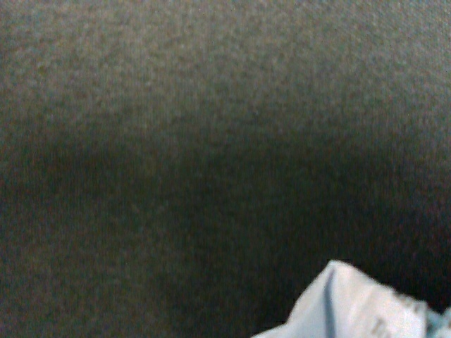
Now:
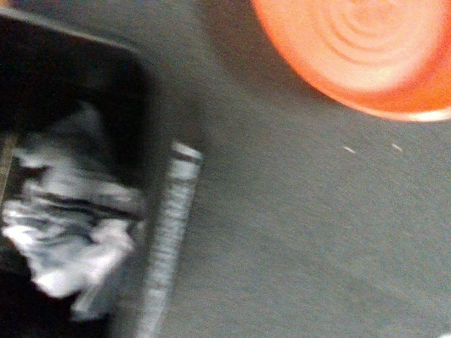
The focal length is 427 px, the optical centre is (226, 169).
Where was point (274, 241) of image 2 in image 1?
out of view
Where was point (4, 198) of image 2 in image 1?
out of view
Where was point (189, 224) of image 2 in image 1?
out of view
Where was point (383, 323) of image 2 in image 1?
out of view
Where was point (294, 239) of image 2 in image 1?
out of view
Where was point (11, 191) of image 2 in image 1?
out of view
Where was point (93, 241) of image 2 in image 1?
out of view
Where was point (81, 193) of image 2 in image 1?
out of view
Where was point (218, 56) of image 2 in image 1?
out of view
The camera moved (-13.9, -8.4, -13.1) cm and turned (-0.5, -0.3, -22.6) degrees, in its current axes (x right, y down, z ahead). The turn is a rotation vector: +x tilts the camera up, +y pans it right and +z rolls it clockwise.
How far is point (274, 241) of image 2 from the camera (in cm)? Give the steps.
In image 1: out of view, so can't triangulate
Estimated depth ≈ 21.1 cm
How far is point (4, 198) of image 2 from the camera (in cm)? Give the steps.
In image 1: out of view, so can't triangulate
Estimated depth ≈ 21.3 cm
